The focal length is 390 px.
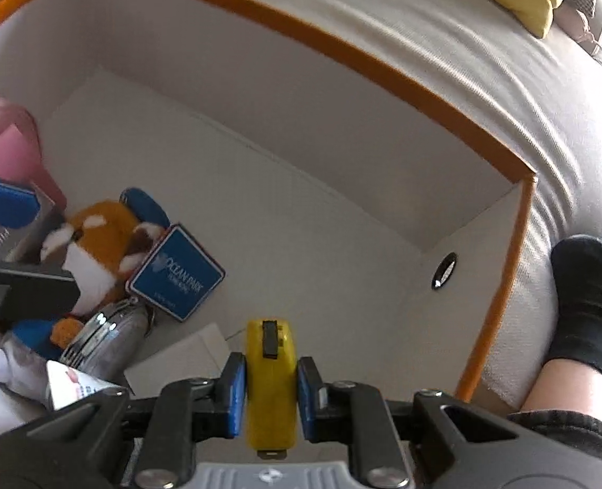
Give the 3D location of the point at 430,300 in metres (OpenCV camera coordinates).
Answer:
(0.070, 0.029, 0.204)

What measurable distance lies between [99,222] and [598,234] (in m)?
0.46

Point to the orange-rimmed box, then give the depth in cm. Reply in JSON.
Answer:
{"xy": [332, 41], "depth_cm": 16.4}

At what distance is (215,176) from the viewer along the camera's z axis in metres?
0.26

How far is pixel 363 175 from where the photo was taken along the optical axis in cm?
22.9

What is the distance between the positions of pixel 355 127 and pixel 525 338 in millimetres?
217

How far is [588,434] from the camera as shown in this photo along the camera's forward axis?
194mm

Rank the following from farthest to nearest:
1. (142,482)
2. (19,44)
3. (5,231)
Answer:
(19,44) > (5,231) > (142,482)

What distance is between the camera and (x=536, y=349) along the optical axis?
10.95 inches

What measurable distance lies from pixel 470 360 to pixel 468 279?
48 millimetres

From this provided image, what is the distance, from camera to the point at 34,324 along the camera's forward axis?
152 millimetres

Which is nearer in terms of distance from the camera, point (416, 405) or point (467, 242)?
point (416, 405)

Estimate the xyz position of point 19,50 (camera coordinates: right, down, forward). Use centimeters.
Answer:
(-17.9, -13.2, 18.7)

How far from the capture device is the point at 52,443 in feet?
0.19

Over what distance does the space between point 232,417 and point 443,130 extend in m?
0.15

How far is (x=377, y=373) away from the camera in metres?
0.22

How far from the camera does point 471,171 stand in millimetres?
176

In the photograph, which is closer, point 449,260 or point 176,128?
point 449,260
